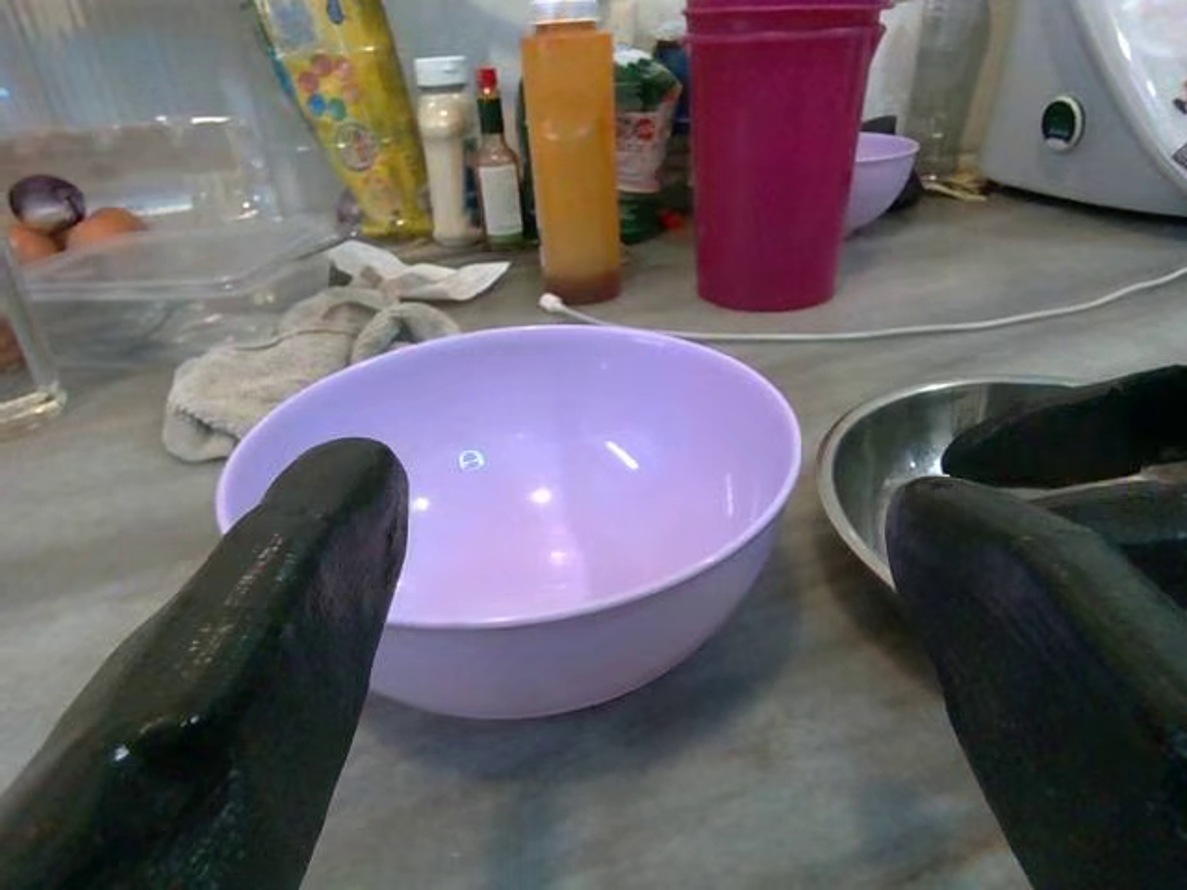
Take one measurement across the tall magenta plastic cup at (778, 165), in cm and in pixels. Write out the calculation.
True size ≈ 8.8 cm
Edges: (693, 164), (851, 167)
Size in pixels = √((851 − 693)² + (167 − 164)²) = 158 px
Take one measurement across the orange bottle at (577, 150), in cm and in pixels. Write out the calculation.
True size ≈ 4.9 cm
Edges: (530, 153), (613, 149)
Size in pixels = √((613 − 530)² + (153 − 149)²) = 83 px
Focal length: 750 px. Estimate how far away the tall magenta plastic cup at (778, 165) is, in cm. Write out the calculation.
Distance from the camera = focal length × true size / size in pixels = 750 × 8.8 / 158 = 41.8 cm
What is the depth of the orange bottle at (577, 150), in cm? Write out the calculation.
Distance from the camera = focal length × true size / size in pixels = 750 × 4.9 / 83 = 44.3 cm
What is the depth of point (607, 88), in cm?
42.6
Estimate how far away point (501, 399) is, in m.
0.257
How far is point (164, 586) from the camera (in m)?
0.247
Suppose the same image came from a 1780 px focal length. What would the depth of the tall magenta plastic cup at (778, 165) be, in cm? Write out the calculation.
Distance from the camera = focal length × true size / size in pixels = 1780 × 8.8 / 158 = 99.1 cm
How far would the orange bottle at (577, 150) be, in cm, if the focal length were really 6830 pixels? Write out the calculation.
Distance from the camera = focal length × true size / size in pixels = 6830 × 4.9 / 83 = 403.2 cm
